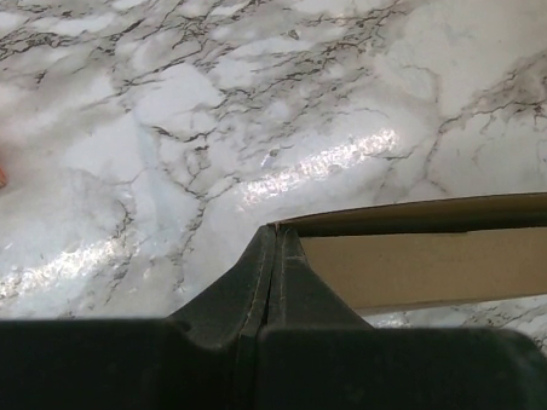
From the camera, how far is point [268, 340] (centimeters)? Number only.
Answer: 3.4
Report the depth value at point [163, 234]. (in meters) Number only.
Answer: 0.234
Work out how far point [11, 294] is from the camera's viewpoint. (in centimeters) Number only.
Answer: 21.8
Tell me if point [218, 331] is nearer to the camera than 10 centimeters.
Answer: yep
